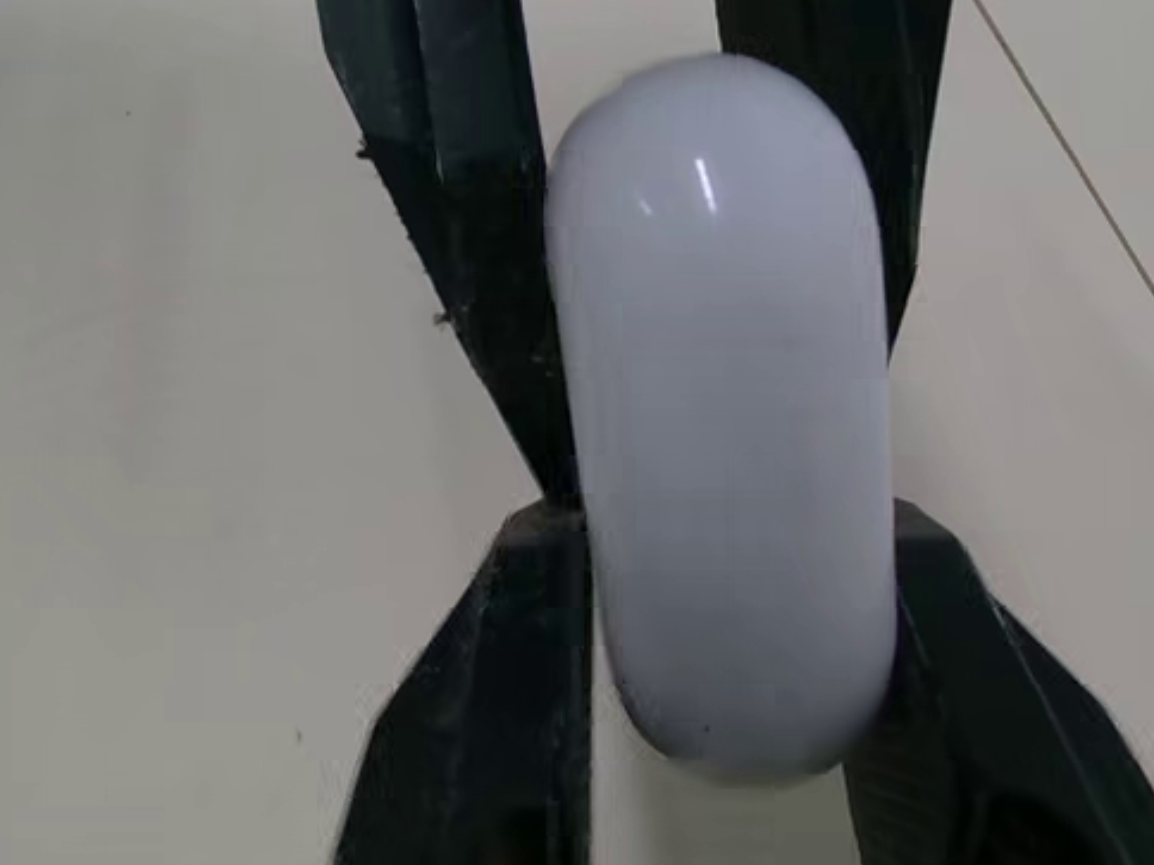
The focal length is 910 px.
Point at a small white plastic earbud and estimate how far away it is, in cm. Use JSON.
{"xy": [714, 249], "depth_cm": 6.0}
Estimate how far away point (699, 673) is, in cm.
6.4
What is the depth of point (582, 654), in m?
0.065
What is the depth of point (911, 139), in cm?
7.6
